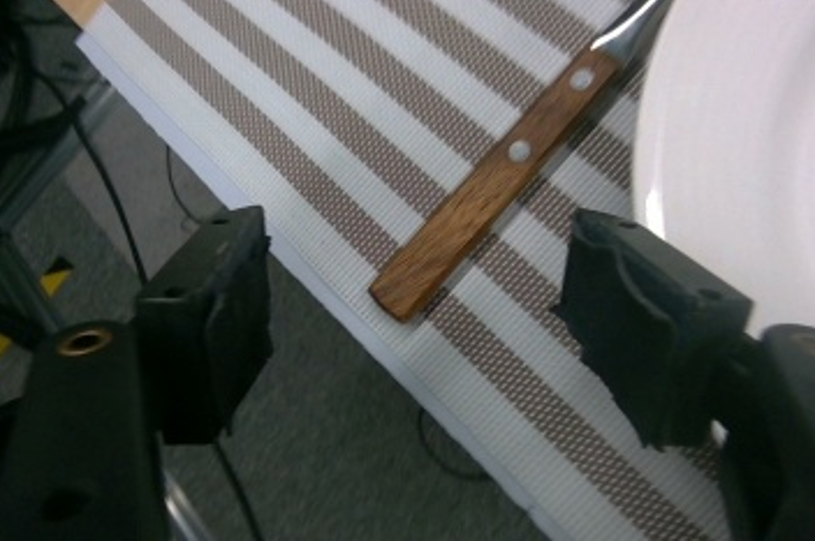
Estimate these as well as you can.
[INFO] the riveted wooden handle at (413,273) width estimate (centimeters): 1.5
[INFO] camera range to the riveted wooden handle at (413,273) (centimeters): 15.4
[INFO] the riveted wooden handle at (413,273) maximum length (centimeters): 10.2
